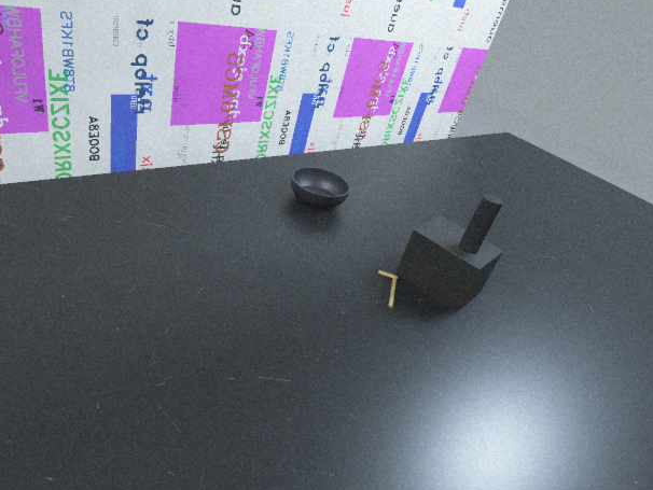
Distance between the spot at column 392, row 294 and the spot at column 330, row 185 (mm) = 245mm
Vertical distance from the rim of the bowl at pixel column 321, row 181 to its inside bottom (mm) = 26mm
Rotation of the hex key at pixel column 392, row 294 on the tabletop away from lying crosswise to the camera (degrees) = 78°
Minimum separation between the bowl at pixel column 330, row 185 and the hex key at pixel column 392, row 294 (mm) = 133mm
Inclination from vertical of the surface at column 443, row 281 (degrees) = 0°
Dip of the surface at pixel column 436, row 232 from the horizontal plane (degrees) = 0°
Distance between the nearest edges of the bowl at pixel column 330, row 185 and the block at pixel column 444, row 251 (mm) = 132mm
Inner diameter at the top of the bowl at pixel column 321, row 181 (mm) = 84mm
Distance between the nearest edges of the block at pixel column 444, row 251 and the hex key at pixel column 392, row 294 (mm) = 10mm
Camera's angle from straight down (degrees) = 58°
